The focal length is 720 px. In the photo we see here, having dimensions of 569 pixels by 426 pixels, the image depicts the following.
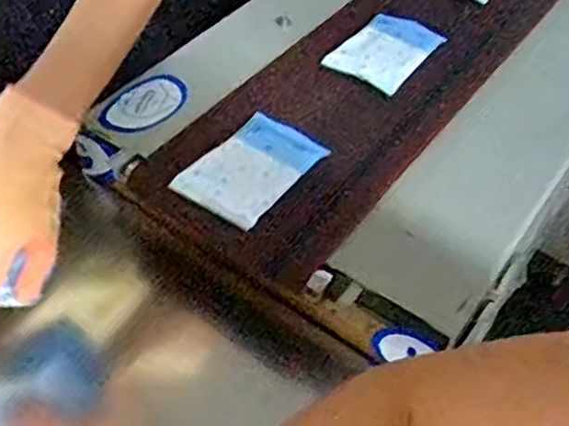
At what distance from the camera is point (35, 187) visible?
529 mm

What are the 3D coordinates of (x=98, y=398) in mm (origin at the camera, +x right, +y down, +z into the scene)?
(-187, 187, 725)

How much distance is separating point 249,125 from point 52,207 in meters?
0.231

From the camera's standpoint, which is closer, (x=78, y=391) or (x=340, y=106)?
(x=78, y=391)

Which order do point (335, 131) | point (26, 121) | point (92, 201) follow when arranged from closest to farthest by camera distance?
point (26, 121) < point (92, 201) < point (335, 131)

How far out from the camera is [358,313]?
621 millimetres

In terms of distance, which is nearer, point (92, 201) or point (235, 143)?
point (235, 143)

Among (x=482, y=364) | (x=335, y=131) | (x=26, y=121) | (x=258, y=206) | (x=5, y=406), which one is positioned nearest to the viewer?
(x=482, y=364)

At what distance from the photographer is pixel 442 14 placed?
1049 millimetres

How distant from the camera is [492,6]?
0.978 m

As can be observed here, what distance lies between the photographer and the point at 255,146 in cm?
68.4

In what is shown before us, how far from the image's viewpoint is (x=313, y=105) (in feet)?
2.754

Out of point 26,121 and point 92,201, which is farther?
point 92,201

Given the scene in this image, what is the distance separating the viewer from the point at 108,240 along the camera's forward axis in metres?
0.787

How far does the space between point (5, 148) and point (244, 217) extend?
0.662 ft

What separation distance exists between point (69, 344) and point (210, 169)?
0.237m

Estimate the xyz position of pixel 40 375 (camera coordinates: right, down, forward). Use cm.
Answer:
(-23.3, 15.6, 68.9)

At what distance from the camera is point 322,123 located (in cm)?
88.0

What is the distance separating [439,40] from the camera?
825 mm

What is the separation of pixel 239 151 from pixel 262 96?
0.650 feet

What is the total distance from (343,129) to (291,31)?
530mm

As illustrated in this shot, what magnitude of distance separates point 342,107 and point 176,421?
433 millimetres

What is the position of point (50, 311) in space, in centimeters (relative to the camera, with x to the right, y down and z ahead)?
(-27.7, 11.7, 85.0)
